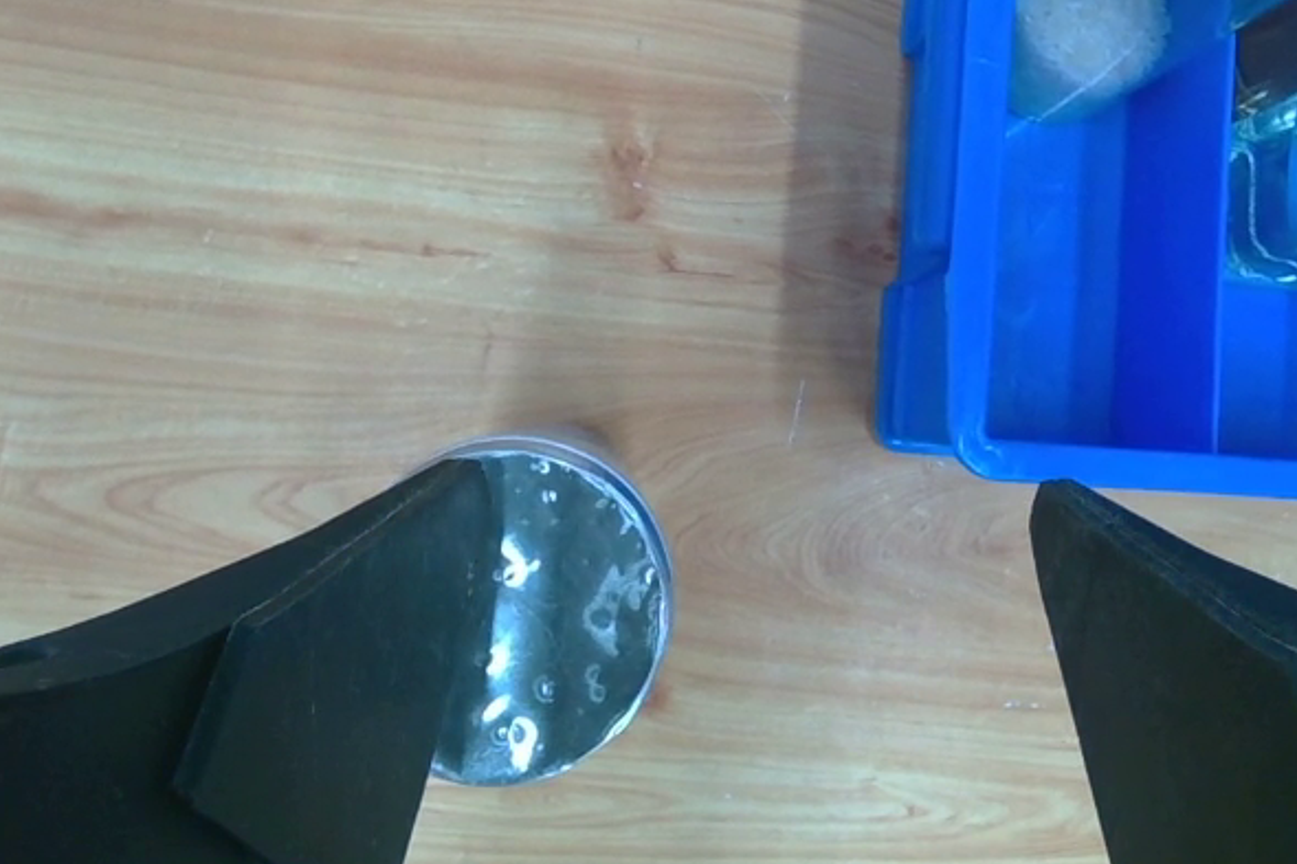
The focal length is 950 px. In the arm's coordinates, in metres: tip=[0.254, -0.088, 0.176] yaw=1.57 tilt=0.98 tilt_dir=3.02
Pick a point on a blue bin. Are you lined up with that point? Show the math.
Blue bin: at (1095, 366)
Spot straight below the gripper: (670, 475)
Error right in the image ≈ 0.149 m
Error up in the image ≈ 0.041 m
Image right, in the arm's axes = (cos(yaw), sin(yaw)) = (cos(1.57), sin(1.57)) = (0.001, 1.000)
Image up, in the arm's axes = (-sin(yaw), cos(yaw)) = (-1.000, 0.001)
Move = error right × image right + error up × image up = 0.149 × (0.001, 1.000) + 0.041 × (-1.000, 0.001) = (-0.041, 0.149) m
New position = tip + move = (0.254, -0.088) + (-0.041, 0.149) = (0.213, 0.061) m
Distance to move = √((-0.041)² + 0.149²) = 0.155 m
Lined up (within 0.02 m)? 0.155 ≥ 0.02, so no
